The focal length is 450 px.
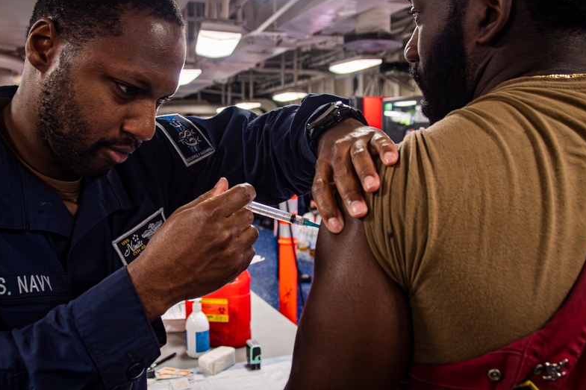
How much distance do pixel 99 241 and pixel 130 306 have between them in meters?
0.36

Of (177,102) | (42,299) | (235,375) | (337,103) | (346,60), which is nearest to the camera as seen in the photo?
(42,299)

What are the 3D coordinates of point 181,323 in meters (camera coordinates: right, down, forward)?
(-0.51, 0.58, 2.02)

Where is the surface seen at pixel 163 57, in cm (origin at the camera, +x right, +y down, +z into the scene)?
(-31, -33, 106)

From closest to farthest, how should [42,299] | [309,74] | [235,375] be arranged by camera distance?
[42,299], [235,375], [309,74]

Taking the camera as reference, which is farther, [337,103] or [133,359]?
[337,103]

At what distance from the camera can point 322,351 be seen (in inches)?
29.5

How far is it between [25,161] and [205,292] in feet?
1.99

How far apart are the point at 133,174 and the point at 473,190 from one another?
3.09 feet

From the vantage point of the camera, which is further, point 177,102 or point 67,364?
point 177,102

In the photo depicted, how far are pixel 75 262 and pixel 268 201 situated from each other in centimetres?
70

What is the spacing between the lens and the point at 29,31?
107cm

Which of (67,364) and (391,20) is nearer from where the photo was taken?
(67,364)

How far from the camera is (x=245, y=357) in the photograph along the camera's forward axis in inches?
71.8

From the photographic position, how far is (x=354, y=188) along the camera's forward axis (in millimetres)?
770

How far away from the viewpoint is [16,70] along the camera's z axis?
6032 millimetres

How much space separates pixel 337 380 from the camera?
0.74m

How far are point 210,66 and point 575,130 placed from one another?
20.9ft

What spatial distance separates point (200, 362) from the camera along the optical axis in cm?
166

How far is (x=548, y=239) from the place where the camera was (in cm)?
66

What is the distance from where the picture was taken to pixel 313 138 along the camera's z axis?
4.19 feet

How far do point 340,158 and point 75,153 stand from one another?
2.14 feet

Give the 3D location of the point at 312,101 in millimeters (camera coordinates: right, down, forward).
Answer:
(63, -312, 1511)
